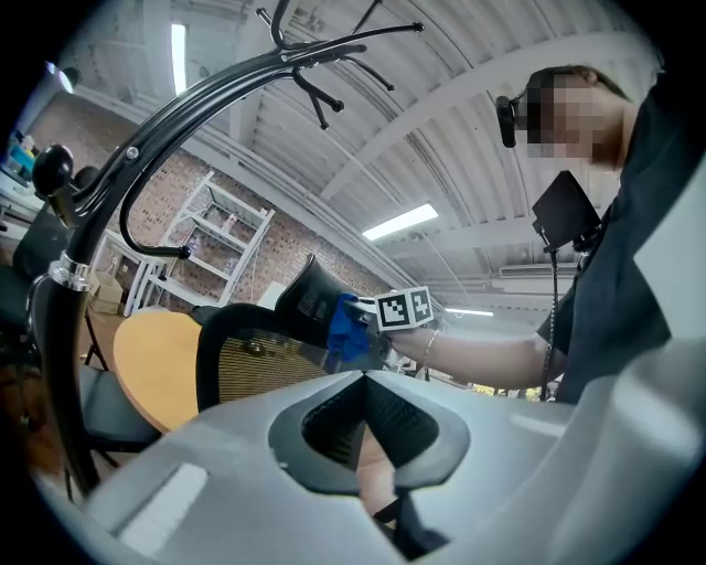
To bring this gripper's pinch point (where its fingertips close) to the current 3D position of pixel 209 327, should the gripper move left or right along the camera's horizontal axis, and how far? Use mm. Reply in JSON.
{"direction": "left", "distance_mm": 214}

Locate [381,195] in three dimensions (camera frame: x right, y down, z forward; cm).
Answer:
(33.7, -132.7, 223.6)

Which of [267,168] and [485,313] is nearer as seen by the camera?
[267,168]

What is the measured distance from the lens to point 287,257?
2.617 m

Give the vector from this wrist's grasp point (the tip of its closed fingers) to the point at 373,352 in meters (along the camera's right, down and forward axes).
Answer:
(0.025, 0.086, 0.228)

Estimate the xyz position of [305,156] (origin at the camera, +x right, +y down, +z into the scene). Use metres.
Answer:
(-0.774, -1.917, 2.012)

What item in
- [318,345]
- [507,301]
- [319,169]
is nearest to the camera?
[318,345]

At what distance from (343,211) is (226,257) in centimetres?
207.9

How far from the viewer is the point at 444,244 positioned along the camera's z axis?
2354 mm

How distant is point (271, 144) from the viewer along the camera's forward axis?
189.9 centimetres

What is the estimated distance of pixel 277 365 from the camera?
0.275 meters

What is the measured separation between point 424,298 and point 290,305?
0.232m

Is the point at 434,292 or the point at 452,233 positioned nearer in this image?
the point at 452,233

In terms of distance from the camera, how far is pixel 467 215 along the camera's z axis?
1873 mm

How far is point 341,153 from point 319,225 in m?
1.292

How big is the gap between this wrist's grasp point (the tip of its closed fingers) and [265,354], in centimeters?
23.4

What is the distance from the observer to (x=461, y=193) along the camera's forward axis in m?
1.664

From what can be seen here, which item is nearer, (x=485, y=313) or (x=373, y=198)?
(x=373, y=198)

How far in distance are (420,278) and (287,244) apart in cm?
300.3

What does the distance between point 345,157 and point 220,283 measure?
96.91 inches

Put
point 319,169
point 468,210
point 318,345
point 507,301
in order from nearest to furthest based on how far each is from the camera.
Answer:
point 318,345
point 468,210
point 319,169
point 507,301

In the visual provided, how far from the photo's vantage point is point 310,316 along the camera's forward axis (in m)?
0.328

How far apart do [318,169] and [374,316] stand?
2.707 metres

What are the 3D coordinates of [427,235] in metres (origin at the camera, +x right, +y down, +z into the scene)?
(1.170, -0.865, 2.622)

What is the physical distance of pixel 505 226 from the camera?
5.320 feet

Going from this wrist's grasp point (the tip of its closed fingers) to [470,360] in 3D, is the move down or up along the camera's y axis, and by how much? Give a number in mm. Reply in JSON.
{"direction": "down", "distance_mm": 62}

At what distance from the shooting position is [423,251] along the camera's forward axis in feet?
8.709
